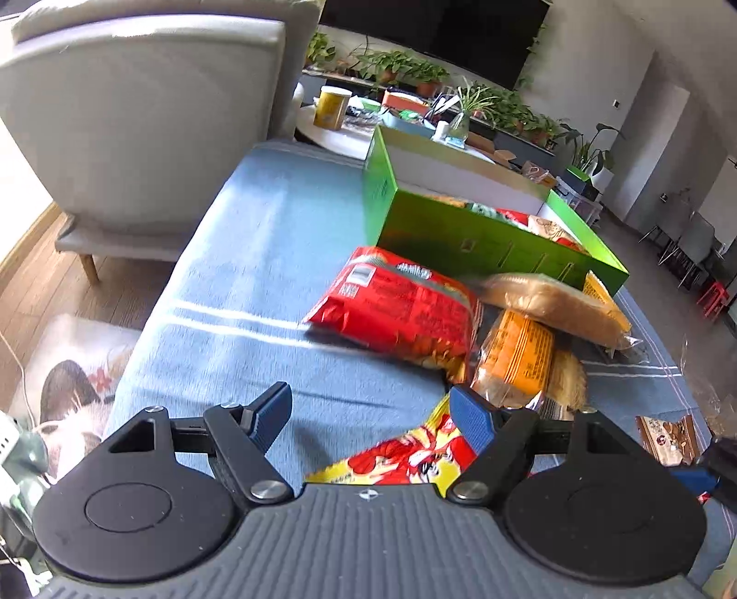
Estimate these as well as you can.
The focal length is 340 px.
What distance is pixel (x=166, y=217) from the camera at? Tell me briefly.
About 62.2 centimeters from the camera.
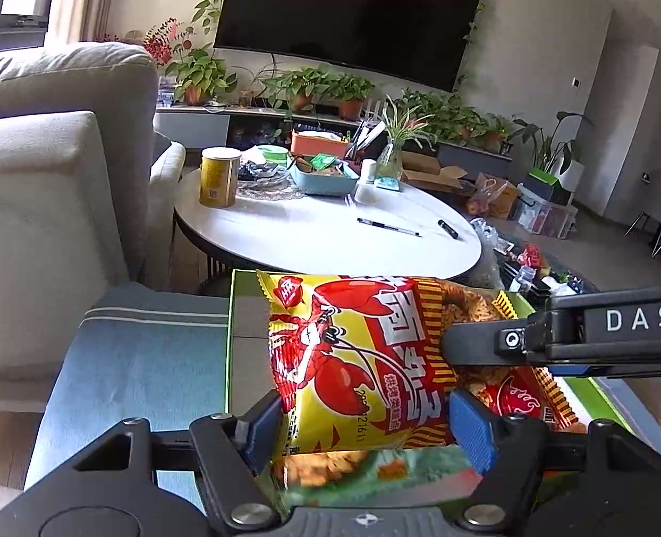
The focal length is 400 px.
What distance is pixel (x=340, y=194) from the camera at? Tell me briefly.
About 98.7 centimeters from the camera.
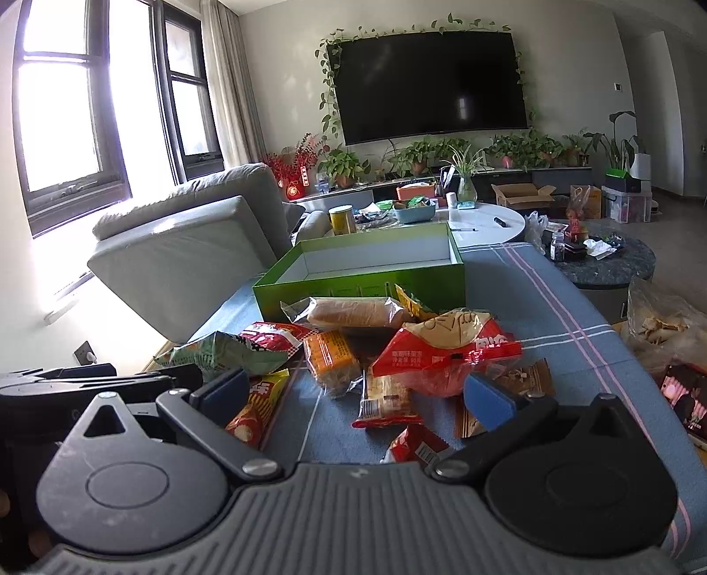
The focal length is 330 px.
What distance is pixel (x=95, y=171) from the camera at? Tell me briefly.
About 106.9 centimeters from the camera.
